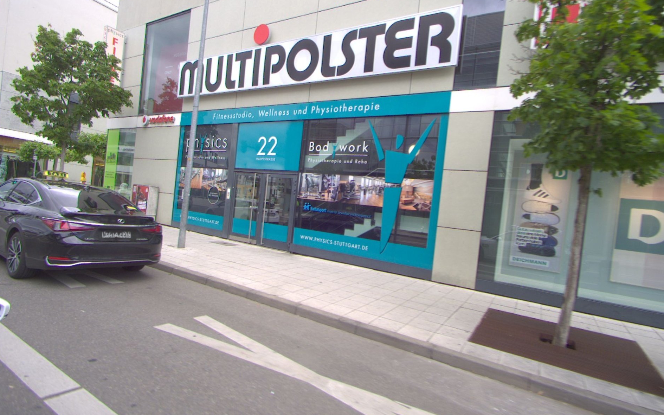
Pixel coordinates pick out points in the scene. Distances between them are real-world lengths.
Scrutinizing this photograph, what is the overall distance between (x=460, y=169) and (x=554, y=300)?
3.07 m

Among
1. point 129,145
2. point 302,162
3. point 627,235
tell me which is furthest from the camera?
point 129,145

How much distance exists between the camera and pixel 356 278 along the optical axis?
7372 millimetres

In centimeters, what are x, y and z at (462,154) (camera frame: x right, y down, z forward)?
(284, -111, 754)

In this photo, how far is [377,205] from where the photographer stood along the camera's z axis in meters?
8.65

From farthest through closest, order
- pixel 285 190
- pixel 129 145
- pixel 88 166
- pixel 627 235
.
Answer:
pixel 88 166
pixel 129 145
pixel 285 190
pixel 627 235

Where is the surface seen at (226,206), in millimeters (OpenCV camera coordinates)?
(-3495, -35, 11489)

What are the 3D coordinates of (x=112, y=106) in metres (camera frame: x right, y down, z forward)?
(-7.97, -3.54, 12.77)

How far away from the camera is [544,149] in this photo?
4.69 metres

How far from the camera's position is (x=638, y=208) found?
688cm

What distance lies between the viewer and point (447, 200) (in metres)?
7.67

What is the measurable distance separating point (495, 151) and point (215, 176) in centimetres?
873

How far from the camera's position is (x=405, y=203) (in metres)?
8.20

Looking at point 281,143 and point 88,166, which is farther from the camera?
point 88,166

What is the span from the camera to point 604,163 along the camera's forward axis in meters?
4.19

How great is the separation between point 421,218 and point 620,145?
460 centimetres

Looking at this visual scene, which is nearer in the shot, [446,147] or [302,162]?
[446,147]

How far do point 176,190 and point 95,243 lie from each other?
332 inches

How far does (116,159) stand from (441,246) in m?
14.5

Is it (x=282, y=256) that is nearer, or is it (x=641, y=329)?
(x=641, y=329)

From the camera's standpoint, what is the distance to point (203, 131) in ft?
40.6

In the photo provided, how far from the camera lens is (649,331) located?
552 cm

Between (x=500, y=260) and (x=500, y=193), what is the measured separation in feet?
4.94
